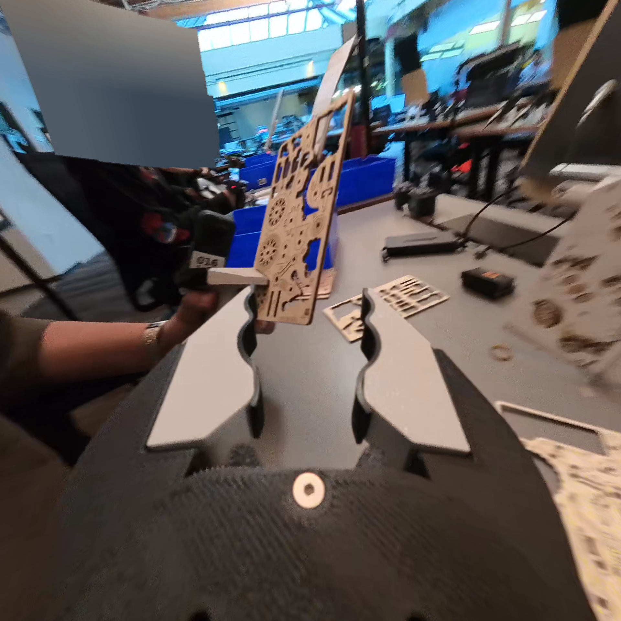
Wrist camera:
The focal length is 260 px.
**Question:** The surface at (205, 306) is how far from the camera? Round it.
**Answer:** 25 cm

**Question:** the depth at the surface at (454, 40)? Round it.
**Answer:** 497 cm

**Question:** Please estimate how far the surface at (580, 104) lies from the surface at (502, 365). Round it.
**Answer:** 28 cm

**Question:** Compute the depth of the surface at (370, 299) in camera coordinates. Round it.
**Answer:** 12 cm

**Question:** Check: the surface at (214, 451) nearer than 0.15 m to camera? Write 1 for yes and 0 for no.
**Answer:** 1

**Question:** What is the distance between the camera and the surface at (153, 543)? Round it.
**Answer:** 4 cm

